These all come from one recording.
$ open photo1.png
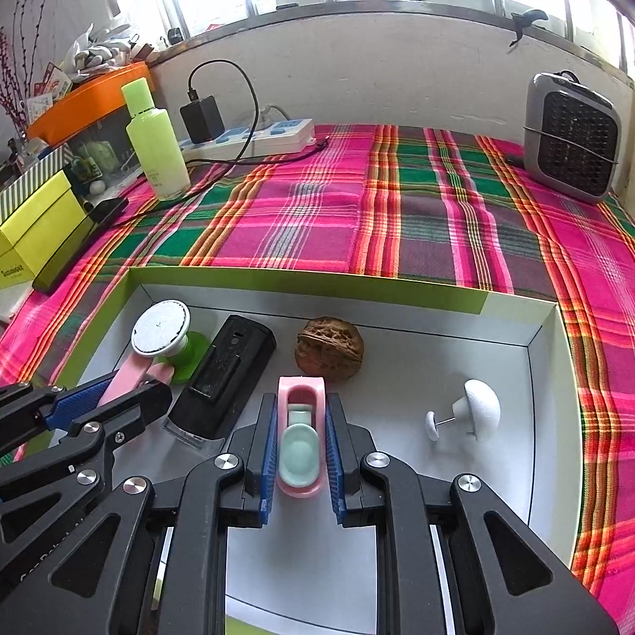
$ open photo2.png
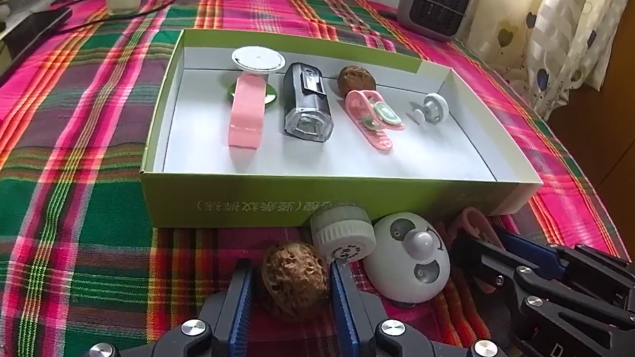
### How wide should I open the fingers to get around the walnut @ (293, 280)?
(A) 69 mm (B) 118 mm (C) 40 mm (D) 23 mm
(D)

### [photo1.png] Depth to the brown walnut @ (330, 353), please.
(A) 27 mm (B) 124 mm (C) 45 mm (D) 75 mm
(B)

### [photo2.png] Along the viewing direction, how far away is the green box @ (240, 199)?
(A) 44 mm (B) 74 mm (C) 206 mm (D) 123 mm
(D)

